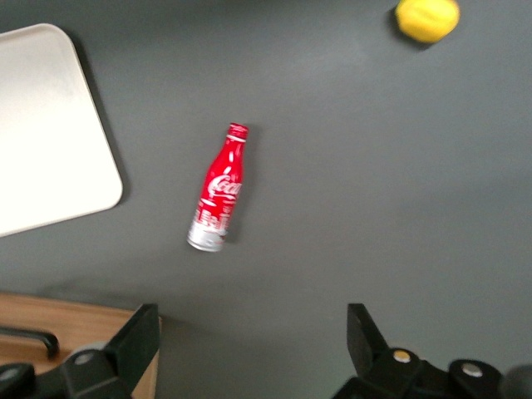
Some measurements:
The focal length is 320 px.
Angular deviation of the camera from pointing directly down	11 degrees
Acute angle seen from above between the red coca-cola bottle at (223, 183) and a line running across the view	71 degrees
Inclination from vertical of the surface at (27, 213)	79 degrees
